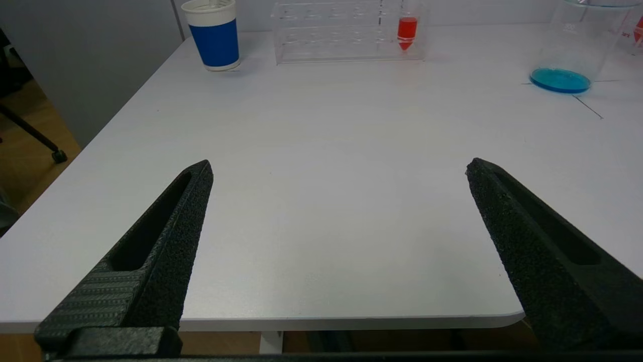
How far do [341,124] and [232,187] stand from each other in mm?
147

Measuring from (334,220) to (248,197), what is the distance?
0.274 feet

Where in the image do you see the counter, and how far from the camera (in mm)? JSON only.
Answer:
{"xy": [322, 200], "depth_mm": 290}

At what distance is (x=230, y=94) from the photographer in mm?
448

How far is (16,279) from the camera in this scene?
0.804ft

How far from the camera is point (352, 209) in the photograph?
0.280 meters

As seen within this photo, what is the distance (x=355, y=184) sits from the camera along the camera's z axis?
0.303m

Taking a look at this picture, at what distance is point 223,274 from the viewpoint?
0.239 metres

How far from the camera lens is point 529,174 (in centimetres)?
30.2

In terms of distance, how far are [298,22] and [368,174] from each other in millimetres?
396

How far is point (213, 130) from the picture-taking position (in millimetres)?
382

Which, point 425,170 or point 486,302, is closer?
point 486,302

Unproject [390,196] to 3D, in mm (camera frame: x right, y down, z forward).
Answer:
(64, 16, 289)

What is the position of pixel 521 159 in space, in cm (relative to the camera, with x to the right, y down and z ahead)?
(20.1, -1.9, 31.8)

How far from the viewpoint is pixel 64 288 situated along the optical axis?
0.236 m

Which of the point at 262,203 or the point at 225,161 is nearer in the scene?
the point at 262,203

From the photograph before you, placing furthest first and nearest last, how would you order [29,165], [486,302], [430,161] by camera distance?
[29,165] > [430,161] > [486,302]

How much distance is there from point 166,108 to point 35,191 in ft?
4.790
